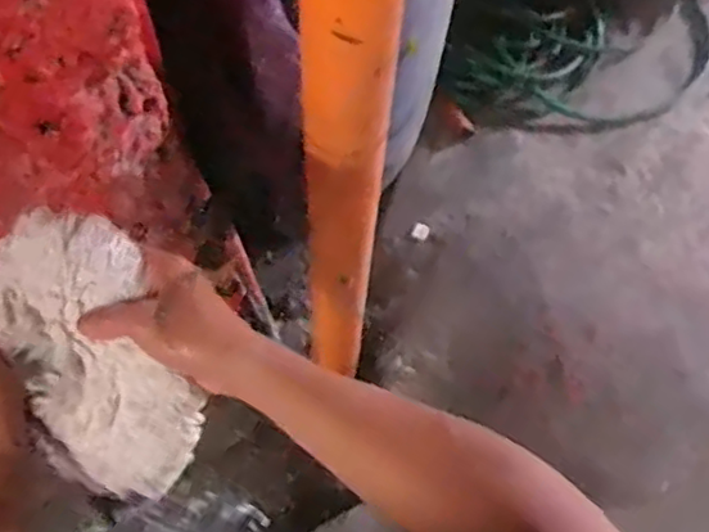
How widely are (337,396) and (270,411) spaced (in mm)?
46

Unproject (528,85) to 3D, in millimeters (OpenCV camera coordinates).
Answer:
(364, -378, 1603)

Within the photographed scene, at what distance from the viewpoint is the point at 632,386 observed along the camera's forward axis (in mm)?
1452

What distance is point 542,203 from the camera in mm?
1454

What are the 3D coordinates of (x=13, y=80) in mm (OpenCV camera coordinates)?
(-268, -146, 594)

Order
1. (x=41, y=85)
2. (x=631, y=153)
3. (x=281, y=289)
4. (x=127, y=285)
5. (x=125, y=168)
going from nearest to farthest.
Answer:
(x=127, y=285) → (x=41, y=85) → (x=125, y=168) → (x=281, y=289) → (x=631, y=153)

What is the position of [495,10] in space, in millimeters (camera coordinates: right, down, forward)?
(306, -556, 1667)

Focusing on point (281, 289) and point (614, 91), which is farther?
point (614, 91)

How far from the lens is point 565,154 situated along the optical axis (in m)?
1.53

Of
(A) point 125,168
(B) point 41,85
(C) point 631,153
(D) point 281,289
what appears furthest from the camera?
(C) point 631,153

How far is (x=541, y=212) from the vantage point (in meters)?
1.45

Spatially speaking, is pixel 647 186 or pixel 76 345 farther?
pixel 647 186

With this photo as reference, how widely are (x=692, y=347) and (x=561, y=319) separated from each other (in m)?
0.26

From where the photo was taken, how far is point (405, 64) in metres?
1.13

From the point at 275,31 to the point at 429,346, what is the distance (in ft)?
2.77

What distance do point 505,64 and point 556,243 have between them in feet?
1.36

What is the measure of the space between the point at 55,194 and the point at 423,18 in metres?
0.59

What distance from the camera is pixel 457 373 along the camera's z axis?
4.879 ft

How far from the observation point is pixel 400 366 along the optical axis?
1509 millimetres

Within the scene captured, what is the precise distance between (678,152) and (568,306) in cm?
38.9

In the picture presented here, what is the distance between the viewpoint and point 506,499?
0.40 m

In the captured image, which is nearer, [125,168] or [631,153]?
[125,168]

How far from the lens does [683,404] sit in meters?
1.44
